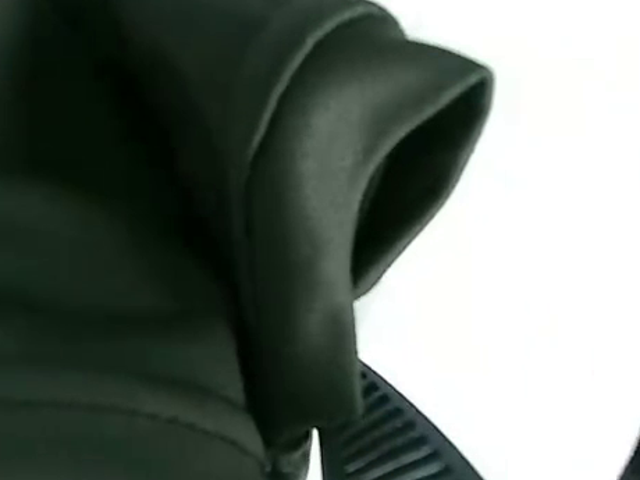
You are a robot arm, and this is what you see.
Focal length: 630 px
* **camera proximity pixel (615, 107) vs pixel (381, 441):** pixel (381, 441)
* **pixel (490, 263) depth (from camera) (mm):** 296
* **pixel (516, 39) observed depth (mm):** 289
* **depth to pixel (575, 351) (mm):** 328
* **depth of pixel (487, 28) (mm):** 281
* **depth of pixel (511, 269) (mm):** 303
